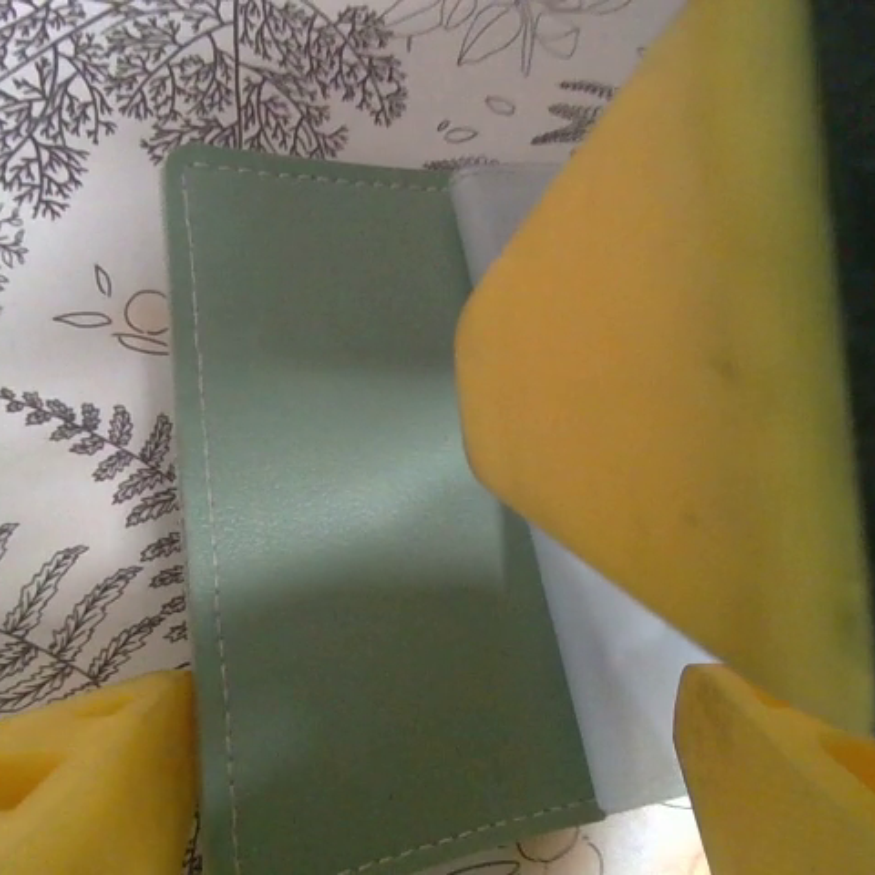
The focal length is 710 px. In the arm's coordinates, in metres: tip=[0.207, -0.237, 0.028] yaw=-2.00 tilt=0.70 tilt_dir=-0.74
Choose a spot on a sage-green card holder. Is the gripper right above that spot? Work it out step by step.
Sage-green card holder: at (391, 730)
Going straight down, the gripper lands at: (435, 693)
Error right in the image ≈ -0.007 m
Error up in the image ≈ -0.004 m
Image right, in the arm's axes = (cos(yaw), sin(yaw)) = (cos(-2.00), sin(-2.00)) = (-0.416, -0.909)
Image up, in the arm's axes = (-sin(yaw), cos(yaw)) = (0.909, -0.416)
Move = error right · image right + error up · image up = -0.007 · (-0.416, -0.909) + (-0.004) · (0.909, -0.416) = (-0.001, 0.008) m
Target = tip + move = (0.207, -0.237) + (-0.001, 0.008) = (0.206, -0.229) m
Distance to move = √((-0.001)² + 0.008²) = 0.008 m
Lined up (within 0.02 m)? 0.008 < 0.02, so yes
